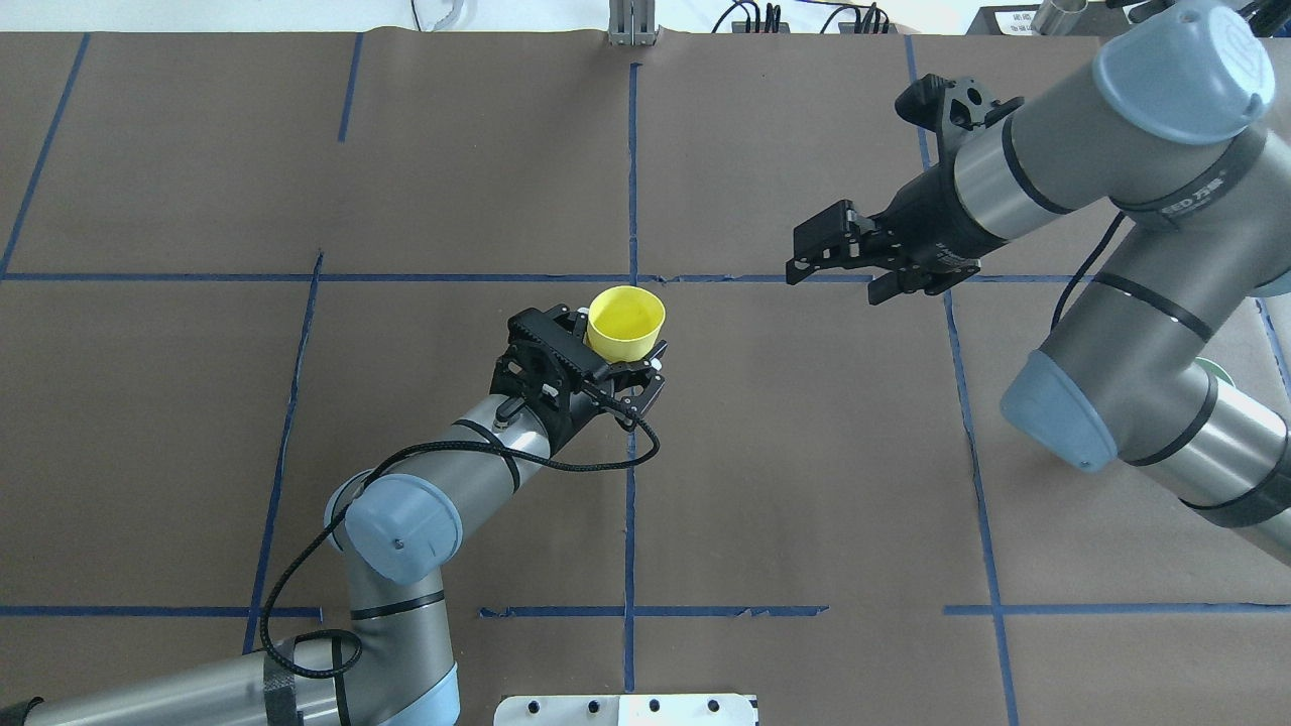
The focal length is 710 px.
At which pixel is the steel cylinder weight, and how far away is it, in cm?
(1052, 17), 107.7 cm
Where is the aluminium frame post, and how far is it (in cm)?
(631, 22), 99.2 cm
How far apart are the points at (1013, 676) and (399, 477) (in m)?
0.653
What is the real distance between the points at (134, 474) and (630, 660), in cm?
59.7
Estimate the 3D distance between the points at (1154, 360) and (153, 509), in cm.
94.6
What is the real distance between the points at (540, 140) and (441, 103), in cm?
15.4
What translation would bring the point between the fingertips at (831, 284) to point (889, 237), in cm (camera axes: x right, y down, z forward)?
1.6, -2.4, -10.5
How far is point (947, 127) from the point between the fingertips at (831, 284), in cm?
17.7
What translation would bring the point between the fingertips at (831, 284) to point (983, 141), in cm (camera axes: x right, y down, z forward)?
5.1, -7.3, -18.2
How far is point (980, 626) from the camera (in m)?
0.756
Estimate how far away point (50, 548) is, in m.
0.768
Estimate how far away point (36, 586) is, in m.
0.759
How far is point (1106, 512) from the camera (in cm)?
79.5
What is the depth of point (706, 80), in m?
1.013
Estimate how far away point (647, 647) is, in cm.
74.3
